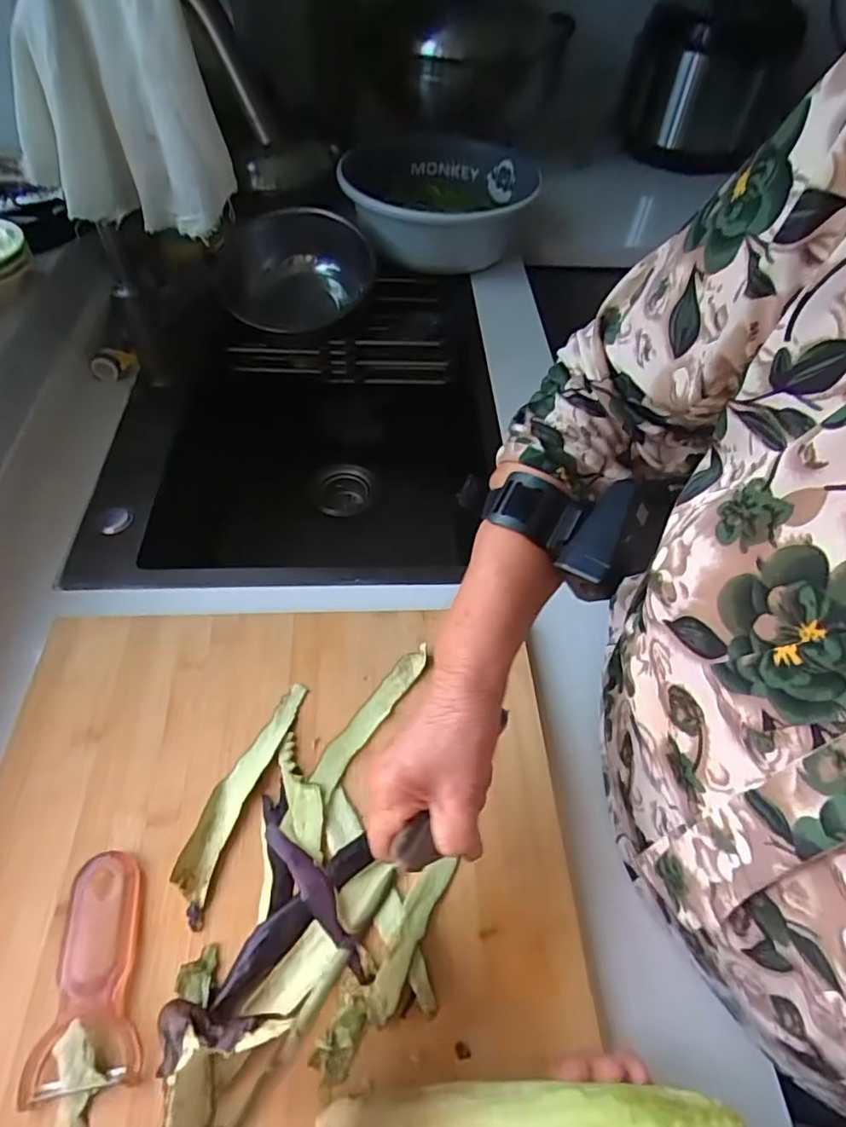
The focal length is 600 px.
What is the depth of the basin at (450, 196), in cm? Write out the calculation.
Opposite edges: (337, 180), (541, 180)
Actual span ≈ 32.5 cm
Span in pixels = 541 - 337 = 204 px
Depth = focal length · actual span / span in pixels = 600 · 32.5 / 204 = 95.6 cm
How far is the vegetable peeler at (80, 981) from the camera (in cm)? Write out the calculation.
Opposite edges: (127, 852), (61, 1098)
Actual span ≈ 15.4 cm
Span in pixels = √((127 - 61)² + (1098 - 852)²) = 255 px
Depth = focal length · actual span / span in pixels = 600 · 15.4 / 255 = 36.2 cm
